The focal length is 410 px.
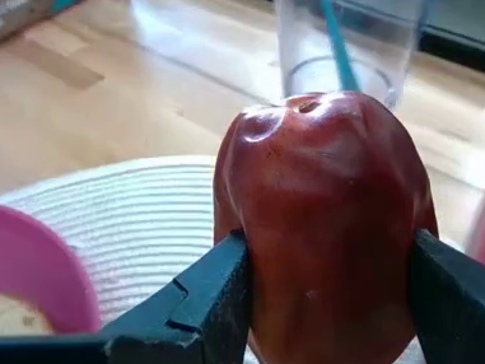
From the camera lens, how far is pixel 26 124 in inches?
11.83

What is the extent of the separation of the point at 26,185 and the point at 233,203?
201 mm

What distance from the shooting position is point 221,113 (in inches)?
11.68

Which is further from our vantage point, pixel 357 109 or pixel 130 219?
pixel 130 219

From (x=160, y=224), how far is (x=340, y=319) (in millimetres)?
153

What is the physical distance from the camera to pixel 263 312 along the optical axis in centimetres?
9.5

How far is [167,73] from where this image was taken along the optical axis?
336mm

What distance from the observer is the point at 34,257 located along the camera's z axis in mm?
199

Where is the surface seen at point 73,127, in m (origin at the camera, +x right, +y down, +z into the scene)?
(-0.112, -0.036, 0.294)

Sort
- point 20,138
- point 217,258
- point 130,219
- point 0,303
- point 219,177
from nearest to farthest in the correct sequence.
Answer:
point 217,258
point 219,177
point 0,303
point 130,219
point 20,138

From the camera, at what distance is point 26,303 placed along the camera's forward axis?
0.591 ft

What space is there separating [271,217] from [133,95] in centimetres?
25.3

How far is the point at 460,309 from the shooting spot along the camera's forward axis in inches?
2.83

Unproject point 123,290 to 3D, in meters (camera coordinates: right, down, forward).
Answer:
(-0.055, 0.051, 0.204)

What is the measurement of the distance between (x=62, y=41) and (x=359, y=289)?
0.367 m

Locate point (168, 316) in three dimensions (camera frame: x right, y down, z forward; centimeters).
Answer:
(-1.1, 2.0, 6.4)

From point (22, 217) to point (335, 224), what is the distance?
17.0 cm

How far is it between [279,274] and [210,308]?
28 mm

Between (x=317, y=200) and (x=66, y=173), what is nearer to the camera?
(x=317, y=200)

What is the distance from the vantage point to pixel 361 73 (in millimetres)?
202

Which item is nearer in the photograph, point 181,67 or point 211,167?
point 211,167

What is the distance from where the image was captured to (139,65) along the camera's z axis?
0.345m

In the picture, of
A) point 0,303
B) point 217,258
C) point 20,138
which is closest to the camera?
point 217,258
